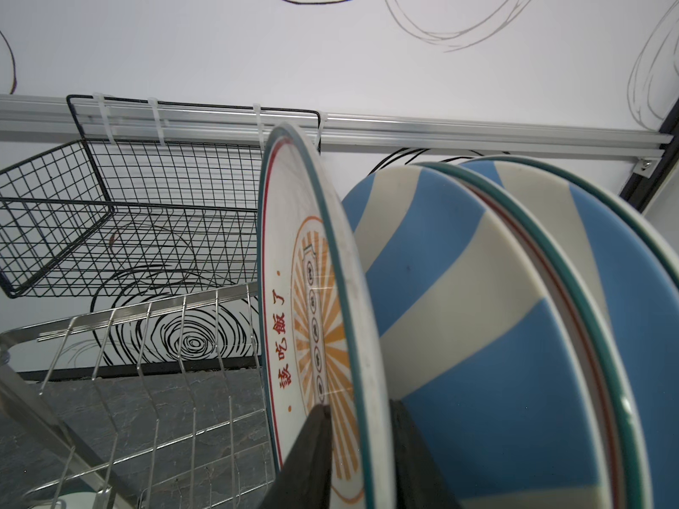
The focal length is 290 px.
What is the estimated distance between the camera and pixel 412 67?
34.3cm

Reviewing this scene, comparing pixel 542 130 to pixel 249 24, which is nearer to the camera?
pixel 249 24

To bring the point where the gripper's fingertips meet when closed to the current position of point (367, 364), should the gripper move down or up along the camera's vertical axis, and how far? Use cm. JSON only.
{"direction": "up", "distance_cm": 2.8}

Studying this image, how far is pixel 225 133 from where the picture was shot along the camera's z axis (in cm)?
34.0

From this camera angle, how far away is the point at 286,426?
19.5cm

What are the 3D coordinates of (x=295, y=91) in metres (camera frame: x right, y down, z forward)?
(-0.053, -0.187, 0.351)

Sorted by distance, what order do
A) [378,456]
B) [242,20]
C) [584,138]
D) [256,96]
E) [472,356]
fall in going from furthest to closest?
1. [584,138]
2. [256,96]
3. [242,20]
4. [472,356]
5. [378,456]

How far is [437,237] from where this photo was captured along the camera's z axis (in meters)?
0.106

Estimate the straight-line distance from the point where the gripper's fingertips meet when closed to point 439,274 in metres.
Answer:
0.055

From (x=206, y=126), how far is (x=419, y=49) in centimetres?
26.4

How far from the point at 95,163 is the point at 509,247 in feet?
1.444

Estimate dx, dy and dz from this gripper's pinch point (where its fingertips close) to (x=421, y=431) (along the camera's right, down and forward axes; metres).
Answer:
(0.028, 0.016, 0.017)

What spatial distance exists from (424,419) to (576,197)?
0.331 feet

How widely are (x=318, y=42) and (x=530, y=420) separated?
37.7 cm

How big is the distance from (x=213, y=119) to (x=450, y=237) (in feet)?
1.073

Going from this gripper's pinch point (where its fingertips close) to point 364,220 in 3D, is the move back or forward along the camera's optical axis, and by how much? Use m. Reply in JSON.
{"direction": "forward", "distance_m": 0.065}

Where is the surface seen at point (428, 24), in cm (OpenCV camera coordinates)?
(10.4, -25.0, 32.1)

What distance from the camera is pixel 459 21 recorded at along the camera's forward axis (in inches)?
12.60

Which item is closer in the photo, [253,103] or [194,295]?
[194,295]

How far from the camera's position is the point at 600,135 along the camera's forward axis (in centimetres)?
38.4

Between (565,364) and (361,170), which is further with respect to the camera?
(361,170)

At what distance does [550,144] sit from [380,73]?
10.45 inches

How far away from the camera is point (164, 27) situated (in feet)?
1.026

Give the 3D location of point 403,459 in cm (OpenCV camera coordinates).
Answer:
(1.5, 4.5, 6.6)

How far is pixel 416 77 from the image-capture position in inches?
13.75

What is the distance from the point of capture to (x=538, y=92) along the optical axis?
366 mm

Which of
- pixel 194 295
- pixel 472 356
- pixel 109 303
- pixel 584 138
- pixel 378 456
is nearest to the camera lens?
pixel 378 456
